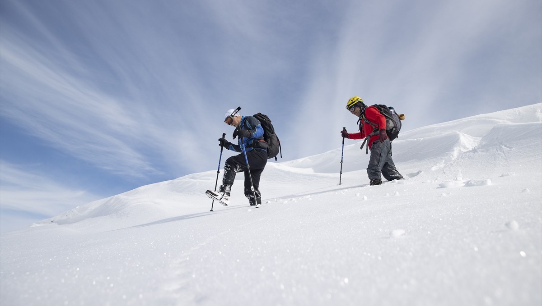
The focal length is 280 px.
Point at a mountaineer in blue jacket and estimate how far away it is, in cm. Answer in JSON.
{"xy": [238, 162], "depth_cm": 412.5}
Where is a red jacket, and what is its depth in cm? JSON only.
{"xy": [368, 127], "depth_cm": 484.1}
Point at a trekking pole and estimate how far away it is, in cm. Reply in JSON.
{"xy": [217, 170], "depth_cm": 523.8}
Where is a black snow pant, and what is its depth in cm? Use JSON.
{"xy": [242, 166], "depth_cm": 416.9}
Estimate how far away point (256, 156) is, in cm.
420.6
